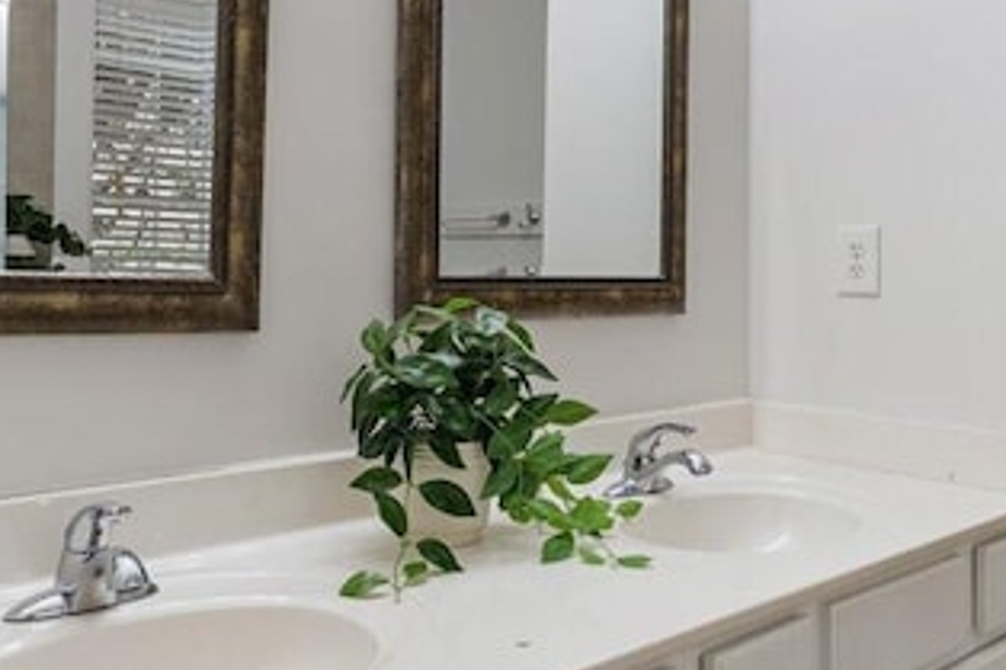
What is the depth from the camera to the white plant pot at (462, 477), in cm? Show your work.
Edge pixels: (460, 445), (460, 549)
True size across the view ≈ 12.7 cm
Size in pixels = 549 − 445 = 104 px
Focal length ≈ 1040 px
Distance from the camera = focal length × true size / size in pixels = 1040 × 12.7 / 104 = 127.0 cm
